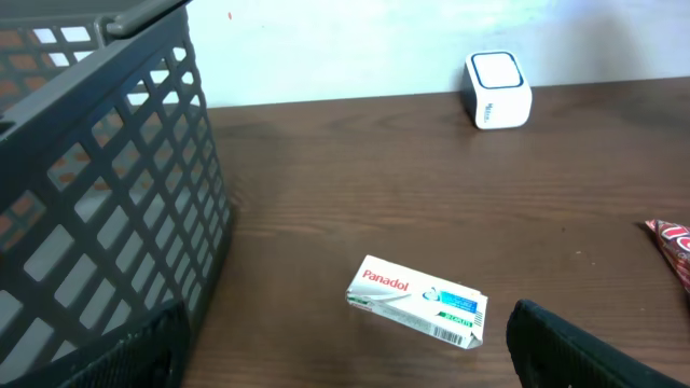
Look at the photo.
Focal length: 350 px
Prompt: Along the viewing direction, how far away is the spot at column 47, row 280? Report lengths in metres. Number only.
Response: 0.158

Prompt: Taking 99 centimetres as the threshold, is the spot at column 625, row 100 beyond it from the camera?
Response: nope

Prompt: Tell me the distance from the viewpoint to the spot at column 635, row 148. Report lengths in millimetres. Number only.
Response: 525

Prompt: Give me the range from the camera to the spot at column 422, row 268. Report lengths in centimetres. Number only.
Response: 39.0

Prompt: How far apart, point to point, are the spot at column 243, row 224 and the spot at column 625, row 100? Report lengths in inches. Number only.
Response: 27.2

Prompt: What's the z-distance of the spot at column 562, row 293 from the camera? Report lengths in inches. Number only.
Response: 14.2

